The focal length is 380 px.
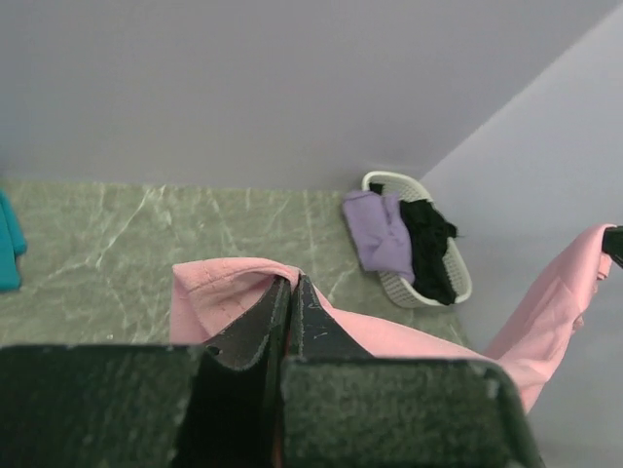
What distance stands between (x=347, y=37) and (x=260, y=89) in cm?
15.5

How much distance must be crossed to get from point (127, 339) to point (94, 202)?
0.240 meters

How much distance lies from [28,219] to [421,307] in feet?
2.607

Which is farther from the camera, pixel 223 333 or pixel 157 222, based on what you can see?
pixel 157 222

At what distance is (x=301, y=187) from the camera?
90.1cm

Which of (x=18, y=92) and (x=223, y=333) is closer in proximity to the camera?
(x=223, y=333)

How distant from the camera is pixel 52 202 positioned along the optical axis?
23.35 inches

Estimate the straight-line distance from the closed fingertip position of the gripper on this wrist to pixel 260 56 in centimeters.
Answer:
49.7

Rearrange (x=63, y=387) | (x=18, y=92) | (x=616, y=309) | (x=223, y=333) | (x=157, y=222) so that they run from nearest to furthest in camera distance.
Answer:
(x=63, y=387) < (x=223, y=333) < (x=18, y=92) < (x=157, y=222) < (x=616, y=309)

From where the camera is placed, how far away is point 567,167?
2.576ft

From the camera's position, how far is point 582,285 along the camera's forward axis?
365 mm

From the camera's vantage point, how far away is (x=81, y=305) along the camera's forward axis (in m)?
0.541

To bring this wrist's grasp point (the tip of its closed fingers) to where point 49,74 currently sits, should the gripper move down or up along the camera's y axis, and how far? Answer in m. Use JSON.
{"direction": "up", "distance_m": 0.221}

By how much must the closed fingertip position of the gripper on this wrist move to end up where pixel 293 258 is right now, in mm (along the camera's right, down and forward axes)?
(-28, 28, 638)

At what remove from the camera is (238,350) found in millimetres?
76

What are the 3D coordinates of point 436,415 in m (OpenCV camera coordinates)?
(0.010, 0.014, 0.030)

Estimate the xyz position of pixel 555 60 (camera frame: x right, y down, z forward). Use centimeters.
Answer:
(51.7, -37.0, 79.4)

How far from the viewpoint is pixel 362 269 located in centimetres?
87.5

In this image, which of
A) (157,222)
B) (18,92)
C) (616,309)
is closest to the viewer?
(18,92)

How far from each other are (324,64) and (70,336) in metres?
0.548

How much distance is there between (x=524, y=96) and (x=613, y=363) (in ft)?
1.913

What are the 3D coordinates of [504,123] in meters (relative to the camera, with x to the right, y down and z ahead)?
(0.455, -0.264, 0.884)

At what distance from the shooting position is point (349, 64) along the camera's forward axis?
0.626 metres

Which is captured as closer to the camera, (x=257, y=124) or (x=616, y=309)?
(x=257, y=124)

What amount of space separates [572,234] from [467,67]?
15.92 inches

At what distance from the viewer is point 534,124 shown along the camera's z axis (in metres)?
0.831

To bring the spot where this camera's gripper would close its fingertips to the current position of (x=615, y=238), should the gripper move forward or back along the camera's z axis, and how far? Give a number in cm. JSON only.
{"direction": "forward", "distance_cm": 22.8}
